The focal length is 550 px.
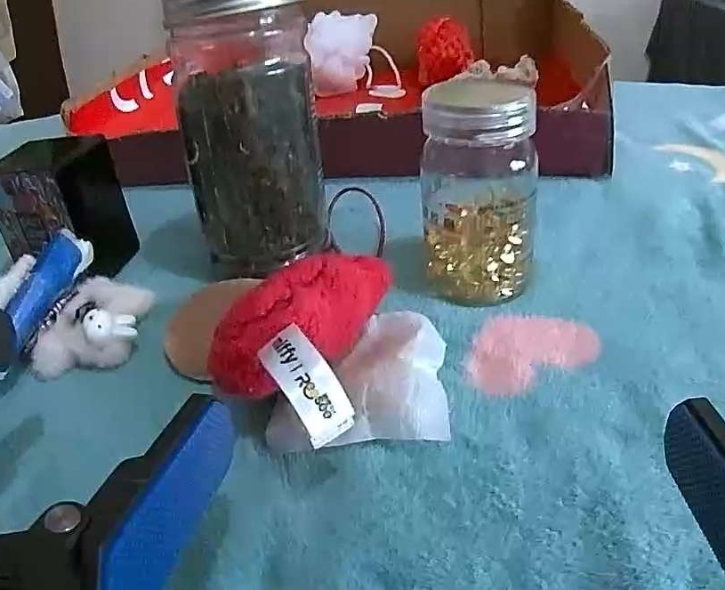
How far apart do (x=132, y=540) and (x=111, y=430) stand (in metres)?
0.11

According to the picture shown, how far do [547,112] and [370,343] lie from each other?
6.33 inches

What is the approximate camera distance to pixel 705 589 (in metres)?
0.10

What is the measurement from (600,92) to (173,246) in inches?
9.31

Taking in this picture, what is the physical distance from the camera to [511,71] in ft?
1.17

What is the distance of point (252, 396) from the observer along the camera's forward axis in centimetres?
15.2

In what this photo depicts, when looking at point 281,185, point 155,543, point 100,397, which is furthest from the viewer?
point 281,185

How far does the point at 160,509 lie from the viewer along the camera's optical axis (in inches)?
3.34

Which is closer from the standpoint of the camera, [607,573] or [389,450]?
[607,573]

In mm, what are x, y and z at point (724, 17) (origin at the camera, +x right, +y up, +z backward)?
(639, 497, -735)

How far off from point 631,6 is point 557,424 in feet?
4.50

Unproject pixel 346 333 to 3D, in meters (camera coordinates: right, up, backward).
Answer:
(-0.005, -0.012, -0.169)

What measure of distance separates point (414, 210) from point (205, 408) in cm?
18.9

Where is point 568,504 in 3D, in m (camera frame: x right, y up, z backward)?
(0.052, -0.056, -0.130)

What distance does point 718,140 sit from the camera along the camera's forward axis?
31.8 cm

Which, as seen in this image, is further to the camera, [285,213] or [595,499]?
[285,213]

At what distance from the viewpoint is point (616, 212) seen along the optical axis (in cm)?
25.2

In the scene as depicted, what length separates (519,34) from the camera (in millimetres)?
464

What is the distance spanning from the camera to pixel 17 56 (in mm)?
1337

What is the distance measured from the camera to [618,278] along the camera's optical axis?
20.6 cm

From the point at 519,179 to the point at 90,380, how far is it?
179mm

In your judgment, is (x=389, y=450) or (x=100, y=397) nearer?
(x=389, y=450)

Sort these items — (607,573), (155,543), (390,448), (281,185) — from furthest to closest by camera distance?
(281,185)
(390,448)
(607,573)
(155,543)
